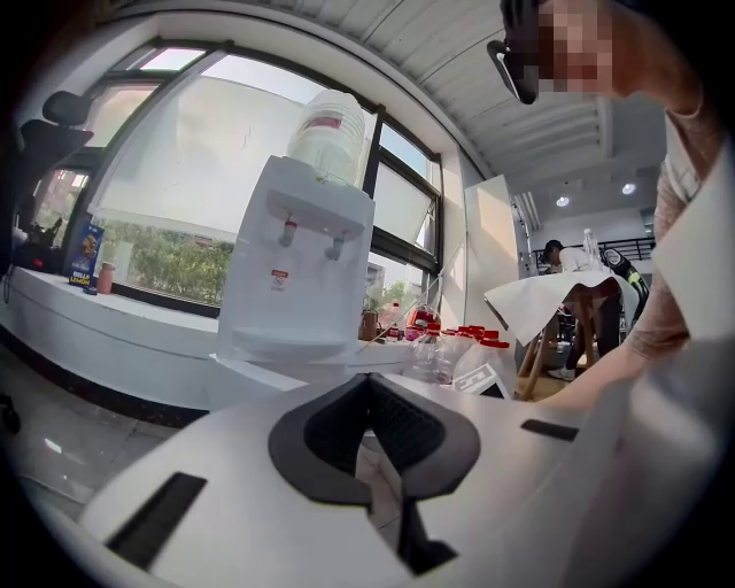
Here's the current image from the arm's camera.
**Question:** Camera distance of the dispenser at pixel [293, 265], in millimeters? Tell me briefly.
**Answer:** The dispenser at pixel [293, 265] appears at a camera distance of 356 mm.

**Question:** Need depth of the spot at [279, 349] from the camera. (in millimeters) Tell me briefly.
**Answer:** The distance from the camera to the spot at [279, 349] is 293 mm.

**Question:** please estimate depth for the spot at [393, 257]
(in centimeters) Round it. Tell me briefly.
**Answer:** Measured from the camera, the spot at [393, 257] is 136 cm away.

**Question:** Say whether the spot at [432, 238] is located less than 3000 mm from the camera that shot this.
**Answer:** yes

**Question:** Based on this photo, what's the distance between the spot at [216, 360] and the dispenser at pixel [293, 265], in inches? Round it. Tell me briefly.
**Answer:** Straight-line distance, the spot at [216, 360] to the dispenser at pixel [293, 265]: 9 in.

